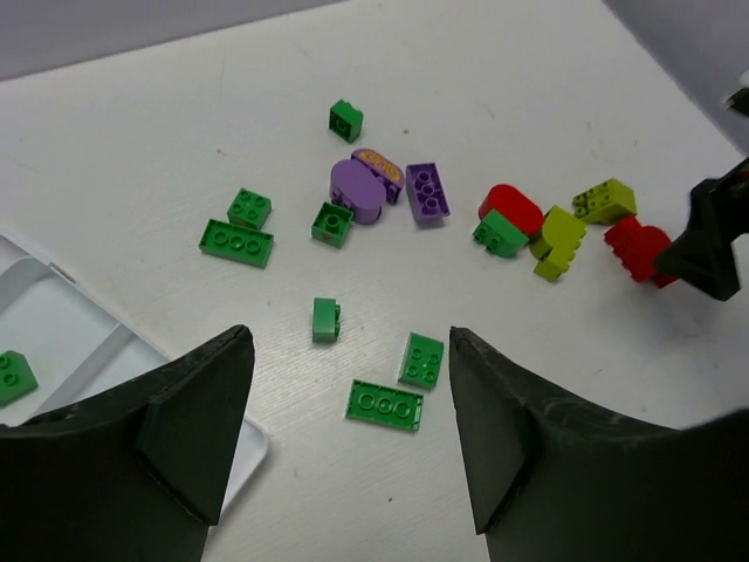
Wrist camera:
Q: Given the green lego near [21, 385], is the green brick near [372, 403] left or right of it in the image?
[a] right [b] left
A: a
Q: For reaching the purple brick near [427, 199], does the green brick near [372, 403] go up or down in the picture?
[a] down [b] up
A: b
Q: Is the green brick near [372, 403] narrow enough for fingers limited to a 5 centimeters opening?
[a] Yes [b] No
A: a
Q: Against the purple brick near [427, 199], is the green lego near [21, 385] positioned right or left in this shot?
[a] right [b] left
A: b
